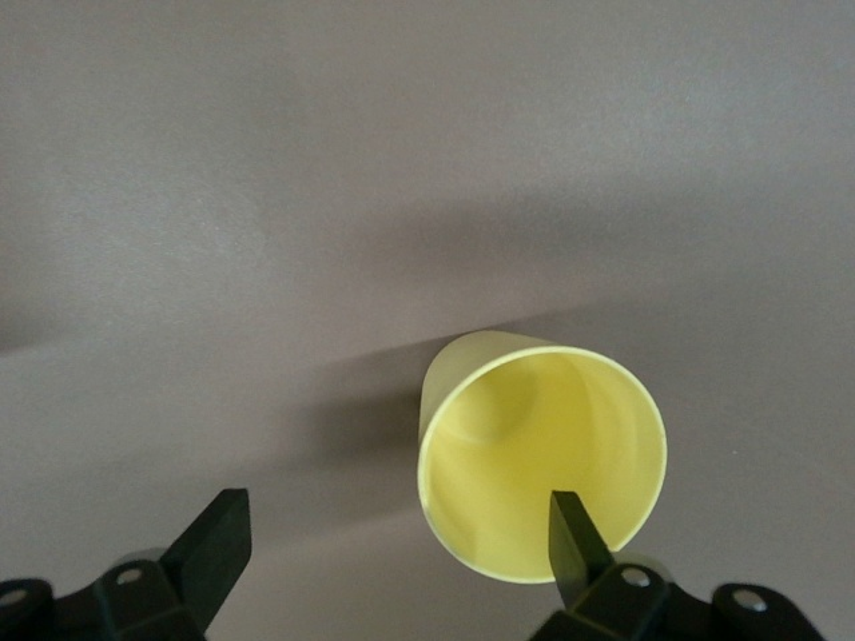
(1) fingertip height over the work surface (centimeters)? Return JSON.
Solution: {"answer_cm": 7}
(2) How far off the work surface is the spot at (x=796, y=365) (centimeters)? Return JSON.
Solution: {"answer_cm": 0}
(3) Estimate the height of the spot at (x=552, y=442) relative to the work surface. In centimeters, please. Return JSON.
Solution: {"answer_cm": 3}
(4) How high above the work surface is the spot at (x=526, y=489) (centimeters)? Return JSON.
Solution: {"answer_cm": 4}
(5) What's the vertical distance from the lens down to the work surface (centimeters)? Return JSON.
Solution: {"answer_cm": 22}
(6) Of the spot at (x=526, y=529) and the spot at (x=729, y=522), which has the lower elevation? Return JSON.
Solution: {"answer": "spot at (x=729, y=522)"}
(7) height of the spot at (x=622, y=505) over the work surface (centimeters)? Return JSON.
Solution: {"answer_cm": 7}
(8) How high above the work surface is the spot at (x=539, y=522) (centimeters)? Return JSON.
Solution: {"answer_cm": 6}
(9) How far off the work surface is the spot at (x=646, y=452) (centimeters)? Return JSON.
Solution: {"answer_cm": 7}
